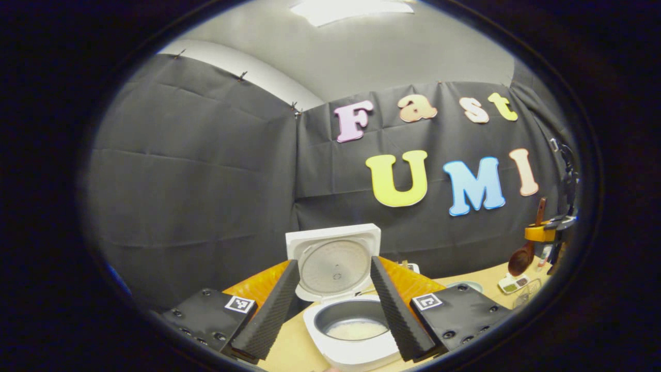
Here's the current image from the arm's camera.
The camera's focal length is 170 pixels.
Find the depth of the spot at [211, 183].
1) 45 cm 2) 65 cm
2
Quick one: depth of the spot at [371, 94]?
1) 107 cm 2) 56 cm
1
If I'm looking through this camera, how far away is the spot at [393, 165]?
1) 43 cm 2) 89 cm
2
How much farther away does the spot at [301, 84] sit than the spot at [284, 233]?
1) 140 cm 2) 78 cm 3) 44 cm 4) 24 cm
1
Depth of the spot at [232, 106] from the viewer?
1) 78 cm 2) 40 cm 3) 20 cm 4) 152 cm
1
